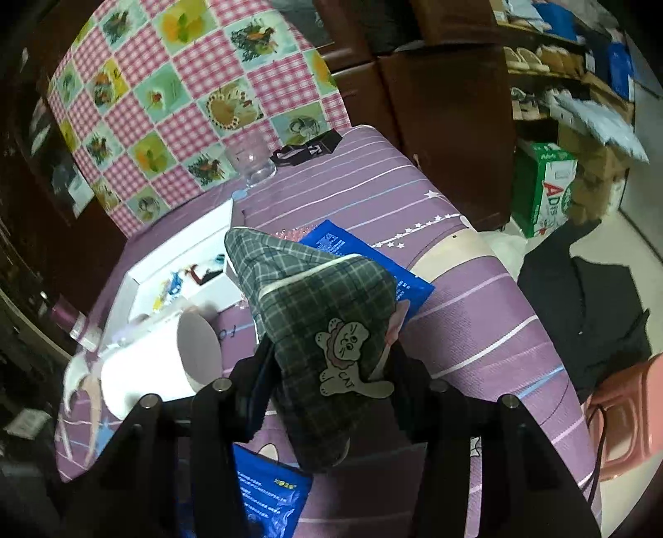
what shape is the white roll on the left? a short cylinder
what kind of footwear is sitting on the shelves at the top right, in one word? shoes
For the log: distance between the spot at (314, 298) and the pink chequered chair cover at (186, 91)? Best guess: 56.6 centimeters.
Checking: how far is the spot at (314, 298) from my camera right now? Approximately 9.9 centimeters.
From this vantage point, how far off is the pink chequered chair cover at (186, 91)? Roughly 37.5 centimeters.
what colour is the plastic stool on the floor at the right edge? it's a pinkish salmon colour.
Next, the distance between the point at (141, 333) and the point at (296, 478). About 20.0 centimeters apart.
